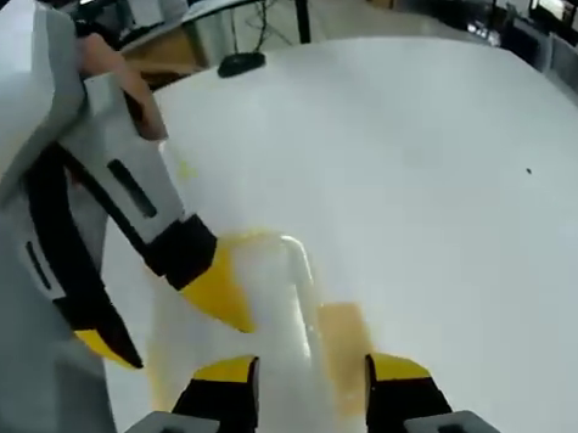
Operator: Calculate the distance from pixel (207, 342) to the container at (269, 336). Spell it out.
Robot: Six centimetres
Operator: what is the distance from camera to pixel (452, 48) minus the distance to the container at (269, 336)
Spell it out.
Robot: Twenty-nine centimetres
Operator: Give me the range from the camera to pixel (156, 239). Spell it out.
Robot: Nine centimetres
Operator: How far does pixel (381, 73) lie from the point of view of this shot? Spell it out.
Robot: Forty centimetres
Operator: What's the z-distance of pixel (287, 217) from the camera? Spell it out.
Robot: Twenty-five centimetres
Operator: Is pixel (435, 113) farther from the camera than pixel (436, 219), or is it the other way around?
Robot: Pixel (435, 113)
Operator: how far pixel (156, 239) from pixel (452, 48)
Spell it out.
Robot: Seventy-nine centimetres
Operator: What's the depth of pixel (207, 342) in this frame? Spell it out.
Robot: Twenty centimetres
